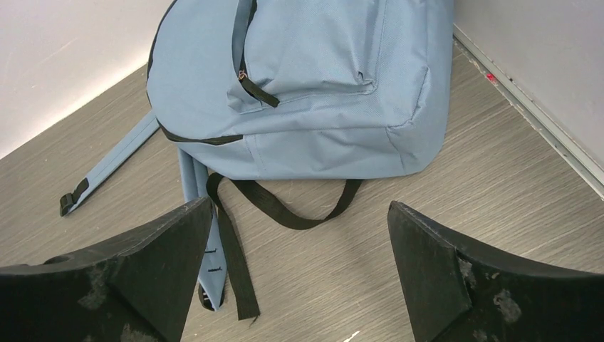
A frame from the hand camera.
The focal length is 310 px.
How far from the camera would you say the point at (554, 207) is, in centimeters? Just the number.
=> 30.2
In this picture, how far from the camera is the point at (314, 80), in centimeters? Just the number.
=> 28.2
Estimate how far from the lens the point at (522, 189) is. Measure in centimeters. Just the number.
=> 31.5
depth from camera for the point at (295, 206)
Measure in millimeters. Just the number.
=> 386
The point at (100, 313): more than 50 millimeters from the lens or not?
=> yes
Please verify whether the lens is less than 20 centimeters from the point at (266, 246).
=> no
